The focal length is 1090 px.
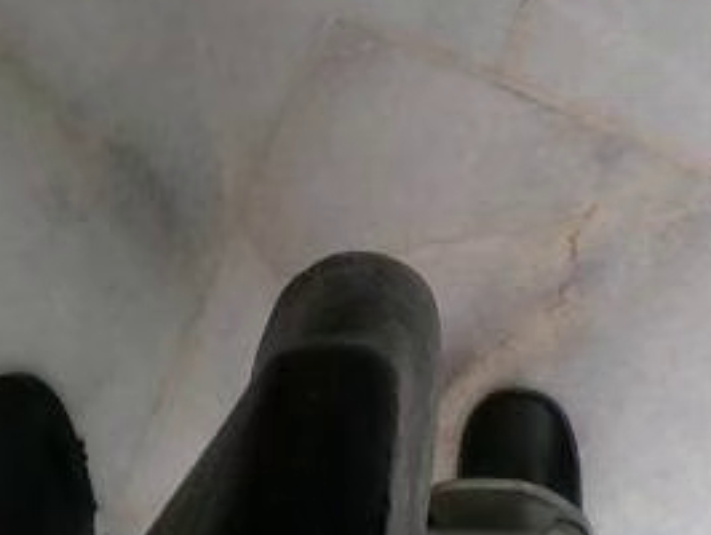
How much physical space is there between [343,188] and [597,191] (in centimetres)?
15.0

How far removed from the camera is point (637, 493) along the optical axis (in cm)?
61.4

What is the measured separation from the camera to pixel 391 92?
2.082ft

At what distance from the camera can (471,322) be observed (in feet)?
2.058

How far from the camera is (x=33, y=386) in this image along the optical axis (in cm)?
67.5

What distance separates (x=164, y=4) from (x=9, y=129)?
12.3 centimetres

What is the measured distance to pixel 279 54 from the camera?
0.646m

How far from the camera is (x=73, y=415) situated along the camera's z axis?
0.671 m

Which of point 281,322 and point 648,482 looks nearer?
point 281,322

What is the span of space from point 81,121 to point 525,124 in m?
0.269

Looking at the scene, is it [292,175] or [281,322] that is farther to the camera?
[292,175]

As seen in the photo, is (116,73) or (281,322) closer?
(281,322)

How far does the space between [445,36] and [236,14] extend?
0.127m

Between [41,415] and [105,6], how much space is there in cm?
25.1

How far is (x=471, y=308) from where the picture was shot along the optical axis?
62.7 cm

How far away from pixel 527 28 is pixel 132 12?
9.44 inches

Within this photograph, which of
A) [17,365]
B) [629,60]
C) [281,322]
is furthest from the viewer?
[17,365]

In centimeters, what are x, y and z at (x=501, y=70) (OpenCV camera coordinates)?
(8.6, -11.6, 62.3)

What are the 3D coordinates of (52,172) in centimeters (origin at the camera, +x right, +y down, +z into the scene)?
(-18.3, -5.8, 67.1)

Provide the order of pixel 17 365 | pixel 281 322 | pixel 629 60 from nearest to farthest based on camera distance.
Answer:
pixel 281 322
pixel 629 60
pixel 17 365

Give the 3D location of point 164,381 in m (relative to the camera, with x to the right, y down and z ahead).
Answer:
(-0.113, 0.067, 0.661)

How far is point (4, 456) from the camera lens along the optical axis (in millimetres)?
667

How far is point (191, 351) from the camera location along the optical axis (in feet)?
2.158
